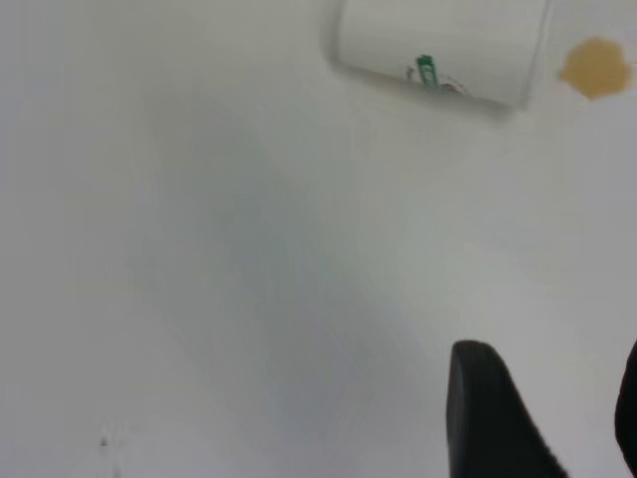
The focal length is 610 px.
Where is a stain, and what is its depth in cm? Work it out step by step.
Pixel: (594, 68)
Endpoints: (582, 42), (605, 95)
Size in pixels = sqrt((605 - 582)^2 + (95 - 42)^2) = 58 px
Physical size ≈ 4.1 cm
Distance from the camera = focal length * physical size / size in pixels = 610 * 4.1 / 58 = 43.1 cm
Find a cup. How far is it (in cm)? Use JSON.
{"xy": [438, 50], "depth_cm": 39.6}
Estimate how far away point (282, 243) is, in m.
0.42
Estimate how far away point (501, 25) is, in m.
0.39
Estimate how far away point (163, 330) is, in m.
0.42
